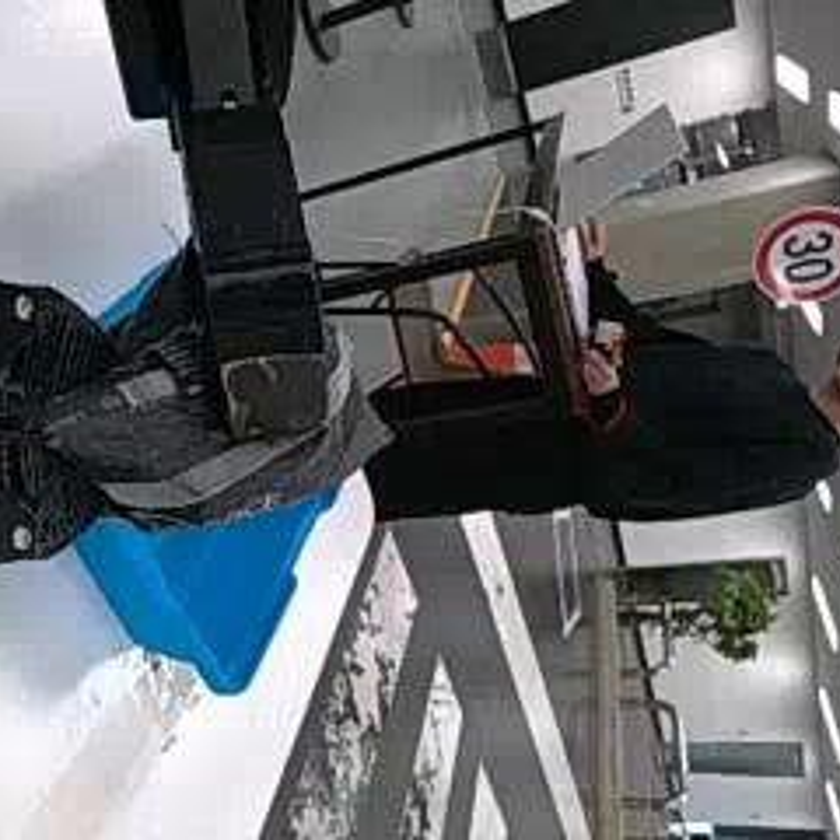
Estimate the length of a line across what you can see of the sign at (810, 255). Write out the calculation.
Actual size ≈ 38.4 cm
Opposite edges: (810, 208), (810, 299)
Apparent size = 299 - 208 = 91 px
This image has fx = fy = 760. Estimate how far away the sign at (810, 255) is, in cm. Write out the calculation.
Depth = focal length × actual size / apparent size = 760 × 38.4 / 91 = 320.7 cm
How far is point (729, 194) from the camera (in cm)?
515.8
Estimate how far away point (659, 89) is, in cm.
619.0
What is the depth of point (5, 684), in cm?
39.9
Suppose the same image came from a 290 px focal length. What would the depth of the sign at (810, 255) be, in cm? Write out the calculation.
Depth = focal length × actual size / apparent size = 290 × 38.4 / 91 = 122.4 cm
